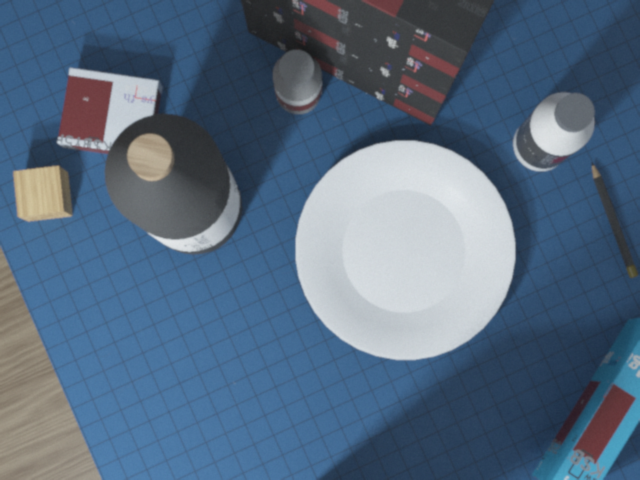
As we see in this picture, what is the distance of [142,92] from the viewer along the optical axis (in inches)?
45.04

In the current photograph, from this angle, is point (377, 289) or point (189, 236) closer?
point (189, 236)

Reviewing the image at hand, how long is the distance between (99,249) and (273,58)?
24.0 centimetres

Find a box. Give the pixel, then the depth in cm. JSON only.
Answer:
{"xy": [104, 108], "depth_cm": 114.3}

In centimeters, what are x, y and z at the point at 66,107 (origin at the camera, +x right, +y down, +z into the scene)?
(-23.0, -12.0, 114.3)

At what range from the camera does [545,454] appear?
3.741 ft

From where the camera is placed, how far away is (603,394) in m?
1.069

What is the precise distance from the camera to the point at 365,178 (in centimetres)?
115.5

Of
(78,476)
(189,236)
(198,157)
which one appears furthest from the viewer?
(78,476)

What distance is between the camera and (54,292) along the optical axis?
1158 mm

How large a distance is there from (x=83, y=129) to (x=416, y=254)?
324 millimetres

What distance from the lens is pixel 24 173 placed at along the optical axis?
1.126 metres

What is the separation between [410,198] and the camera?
1162 mm

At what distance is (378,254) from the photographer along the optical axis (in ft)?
3.797

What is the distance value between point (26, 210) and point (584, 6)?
1.801ft

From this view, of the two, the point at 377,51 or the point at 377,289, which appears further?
the point at 377,289

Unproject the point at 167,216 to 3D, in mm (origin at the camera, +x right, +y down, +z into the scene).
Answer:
(-111, -17, 914)

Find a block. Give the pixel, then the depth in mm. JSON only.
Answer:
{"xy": [42, 193], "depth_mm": 1125}

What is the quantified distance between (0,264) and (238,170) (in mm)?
726
